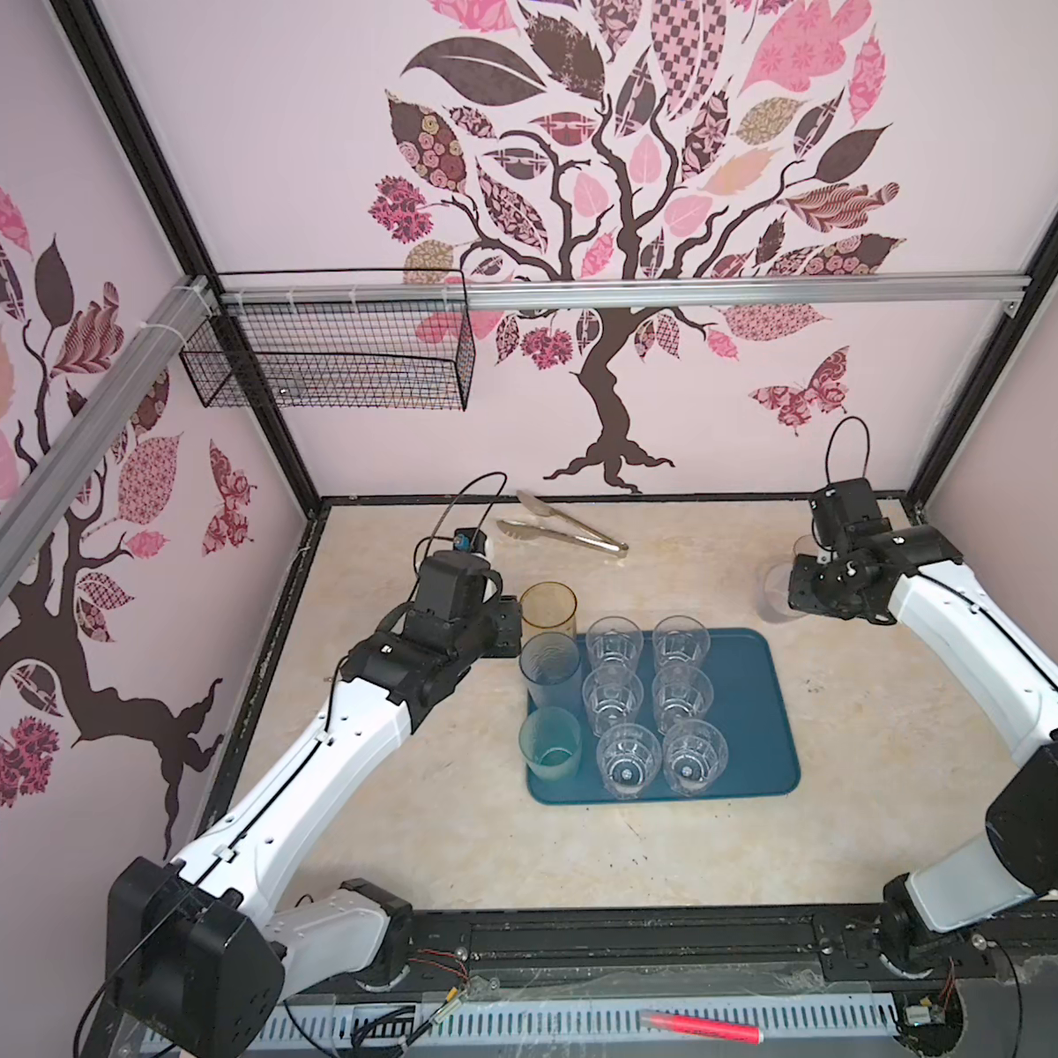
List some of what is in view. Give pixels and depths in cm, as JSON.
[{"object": "clear glass", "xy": [695, 754], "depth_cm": 89.8}, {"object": "green plastic cup", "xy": [550, 737], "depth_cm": 86.8}, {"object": "grey blue plastic cup", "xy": [549, 663], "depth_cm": 92.1}, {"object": "clear glass near pink", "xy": [613, 642], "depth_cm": 101.1}, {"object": "clear tumbler glass", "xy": [678, 692], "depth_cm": 94.5}, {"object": "metal serving tongs", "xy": [529, 500], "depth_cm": 118.9}]
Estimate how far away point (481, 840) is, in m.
0.845
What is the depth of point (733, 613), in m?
1.074
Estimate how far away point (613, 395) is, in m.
1.119
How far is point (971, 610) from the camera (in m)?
0.531
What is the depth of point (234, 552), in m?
1.022
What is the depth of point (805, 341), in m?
1.039
